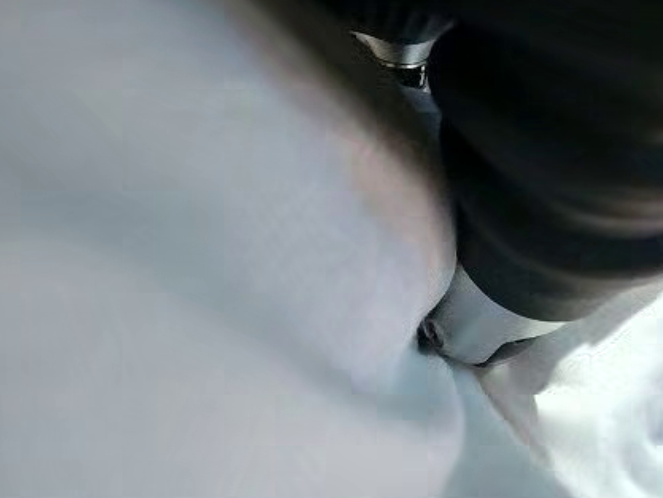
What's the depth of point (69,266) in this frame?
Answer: about 69 millimeters
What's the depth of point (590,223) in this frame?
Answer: about 79 millimeters
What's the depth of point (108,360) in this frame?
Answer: about 71 millimeters
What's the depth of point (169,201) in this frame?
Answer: about 77 millimeters
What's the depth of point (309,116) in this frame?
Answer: about 85 millimeters
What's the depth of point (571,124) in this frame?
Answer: about 69 millimeters
